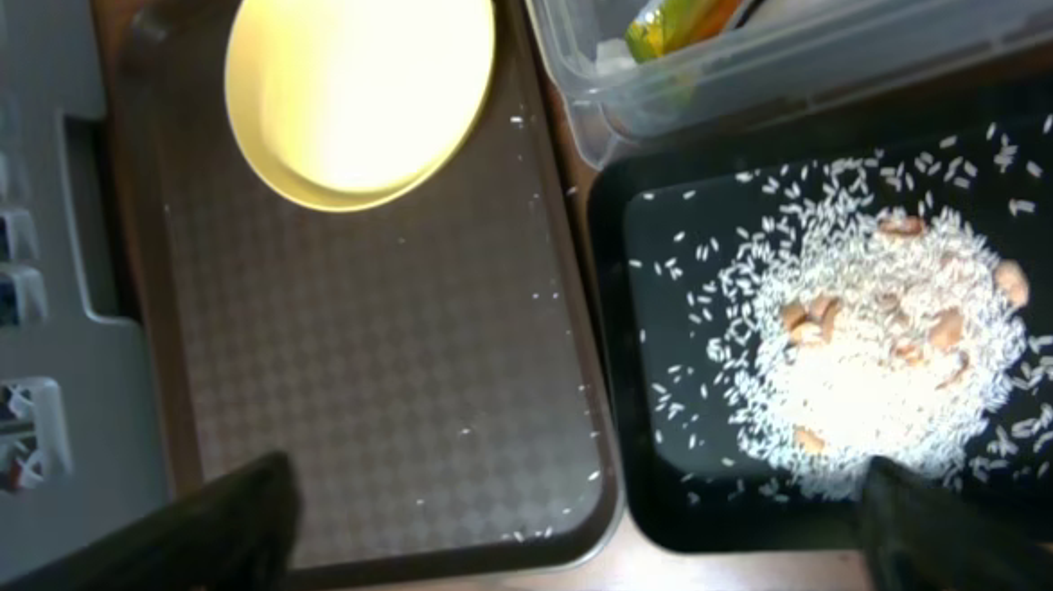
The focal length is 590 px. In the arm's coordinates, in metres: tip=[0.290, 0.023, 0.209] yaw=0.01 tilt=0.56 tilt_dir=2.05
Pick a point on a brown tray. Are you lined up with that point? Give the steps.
Brown tray: pixel (372, 342)
Spot straight below the gripper: (687, 385)
Offset right in the picture ~ -0.189 m
Offset up in the picture ~ 0.021 m
Picture right, in the arm's axes = (cos(yaw), sin(yaw)) = (cos(0.01), sin(0.01)) = (1.000, 0.010)
Picture up, in the arm's axes = (-sin(yaw), cos(yaw)) = (-0.010, 1.000)
Move = offset right * picture right + offset up * picture up = -0.189 * (1.000, 0.010) + 0.021 * (-0.010, 1.000) = (-0.189, 0.019) m
Goal = tip + move = (0.290, 0.023) + (-0.189, 0.019) = (0.101, 0.042) m
Length of the move = sqrt((-0.189)**2 + 0.019**2) = 0.190 m
Lined up (within 0.02 m)? 0.190 >= 0.02, so no
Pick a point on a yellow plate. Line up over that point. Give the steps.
Yellow plate: pixel (362, 45)
Spot straight below the gripper: (687, 385)
Offset right in the picture ~ -0.197 m
Offset up in the picture ~ 0.206 m
Picture right, in the arm's axes = (cos(yaw), sin(yaw)) = (cos(0.01), sin(0.01)) = (1.000, 0.010)
Picture up, in the arm's axes = (-sin(yaw), cos(yaw)) = (-0.010, 1.000)
Move = offset right * picture right + offset up * picture up = -0.197 * (1.000, 0.010) + 0.206 * (-0.010, 1.000) = (-0.199, 0.204) m
Goal = tip + move = (0.290, 0.023) + (-0.199, 0.204) = (0.091, 0.227) m
Length of the move = sqrt((-0.199)**2 + 0.204**2) = 0.285 m
Lined up before moving (within 0.02 m)? 0.285 >= 0.02, so no
